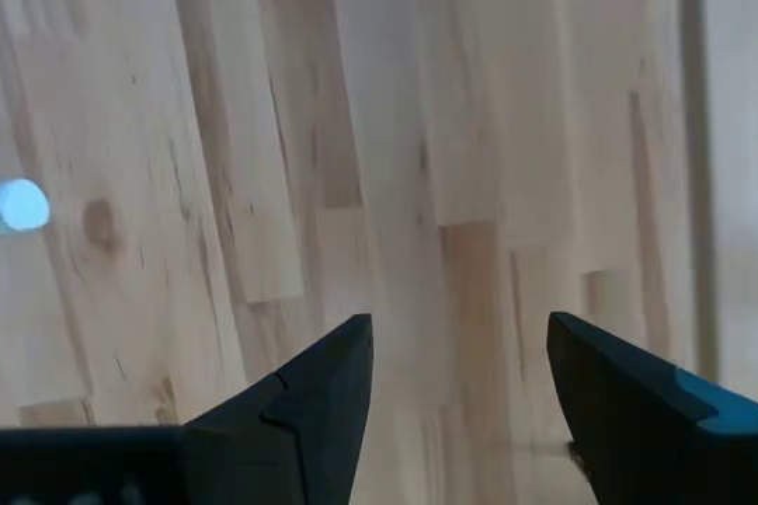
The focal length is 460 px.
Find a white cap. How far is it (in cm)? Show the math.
Location: (20, 201)
Opposite edges: (16, 180), (28, 229)
Apparent size = sqrt((28 - 16)^2 + (229 - 180)^2) = 50 px
Real size: about 2.6 cm
Distance = focal length * real size / apparent size = 460 * 2.6 / 50 = 23.9 cm
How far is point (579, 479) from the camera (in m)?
0.322
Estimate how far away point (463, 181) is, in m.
0.288
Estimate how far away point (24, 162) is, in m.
0.253
